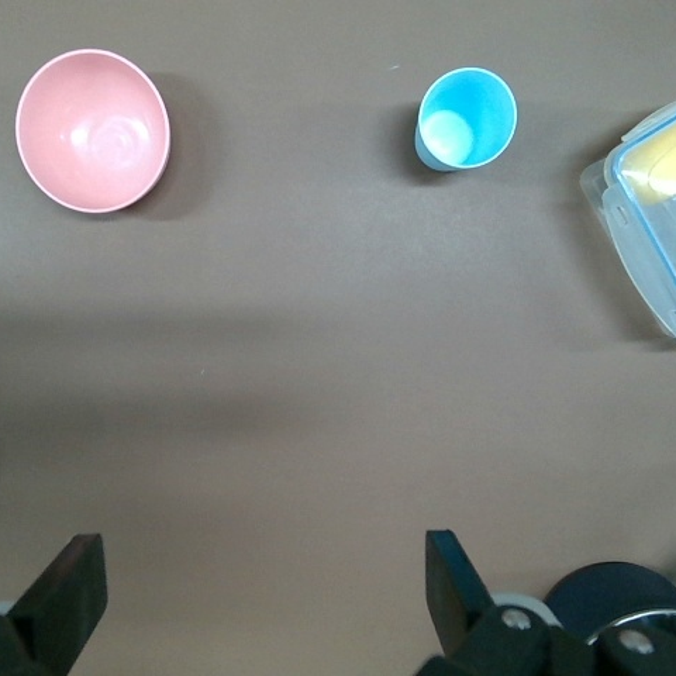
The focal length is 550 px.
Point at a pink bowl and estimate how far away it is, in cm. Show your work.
Location: (92, 130)
Edges: (92, 49), (92, 211)
Size in the image = 211 − 49 = 162 px
Real size ≈ 13.3 cm
Distance = focal length × real size ÷ size in the image = 550 × 13.3 ÷ 162 = 45.2 cm
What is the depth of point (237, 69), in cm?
50.2
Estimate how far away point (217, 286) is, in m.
0.531
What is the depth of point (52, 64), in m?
0.453
